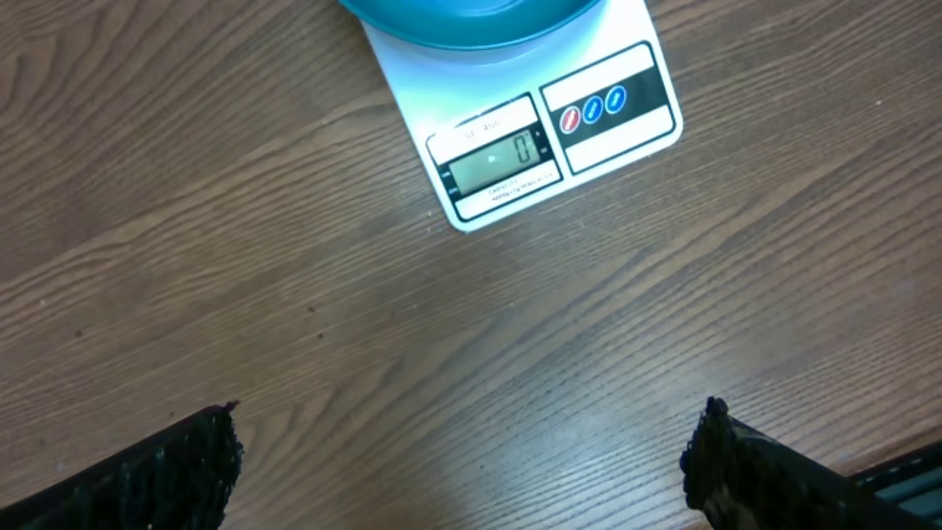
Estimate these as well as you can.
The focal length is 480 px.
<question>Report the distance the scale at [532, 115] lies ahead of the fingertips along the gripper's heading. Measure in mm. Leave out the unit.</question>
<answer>221</answer>
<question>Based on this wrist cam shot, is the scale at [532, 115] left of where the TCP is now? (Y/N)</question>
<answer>N</answer>
